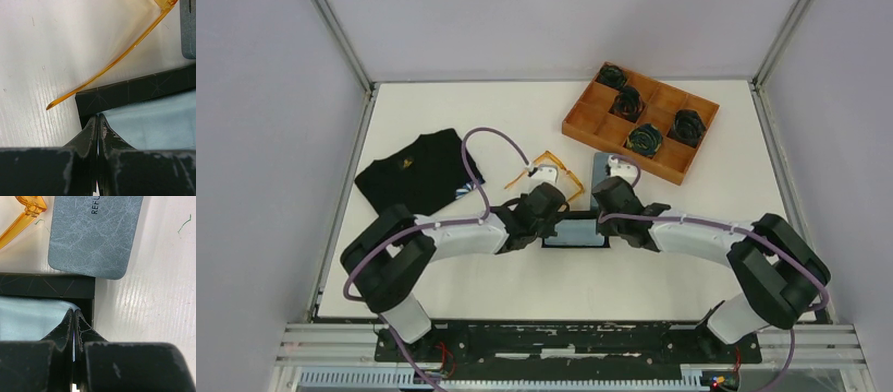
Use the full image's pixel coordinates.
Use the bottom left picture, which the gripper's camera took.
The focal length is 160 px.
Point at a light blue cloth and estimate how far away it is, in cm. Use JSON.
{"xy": [11, 319], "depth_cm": 17.6}
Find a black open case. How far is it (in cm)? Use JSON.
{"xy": [19, 284], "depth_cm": 14.7}
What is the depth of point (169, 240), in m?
0.14
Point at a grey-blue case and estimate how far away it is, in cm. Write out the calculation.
Pixel: (93, 237)
Opposite edges: (51, 227), (133, 238)
Size in pixels = √((133 − 51)² + (238 − 227)²) = 83 px
Physical size ≈ 6.4 cm
Depth = focal length × physical size ÷ size in pixels = 160 × 6.4 ÷ 83 = 12.3 cm
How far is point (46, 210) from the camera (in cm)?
15.7
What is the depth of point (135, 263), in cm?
15.2
